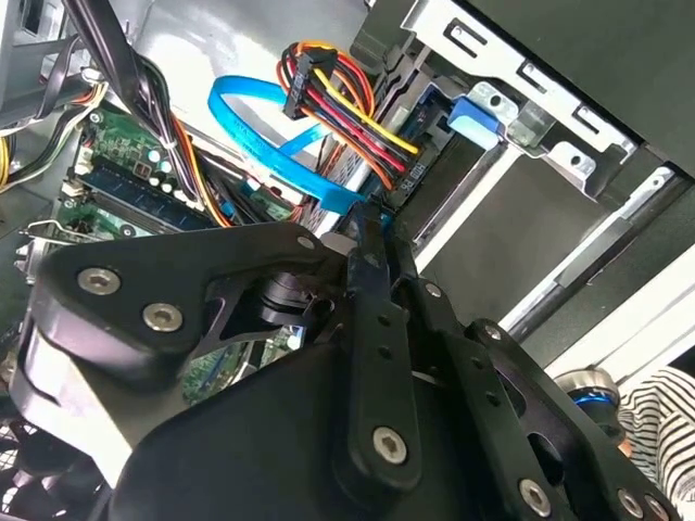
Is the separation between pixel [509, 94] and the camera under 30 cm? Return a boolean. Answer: true
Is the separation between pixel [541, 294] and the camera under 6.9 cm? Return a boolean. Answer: false
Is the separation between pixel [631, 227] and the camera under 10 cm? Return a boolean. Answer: false
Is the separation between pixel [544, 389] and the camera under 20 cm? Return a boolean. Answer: true
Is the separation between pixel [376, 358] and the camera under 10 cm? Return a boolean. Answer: true
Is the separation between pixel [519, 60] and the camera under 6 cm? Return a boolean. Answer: false
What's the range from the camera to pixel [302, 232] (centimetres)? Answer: 11.5
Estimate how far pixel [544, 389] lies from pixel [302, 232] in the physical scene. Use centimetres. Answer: 7.1
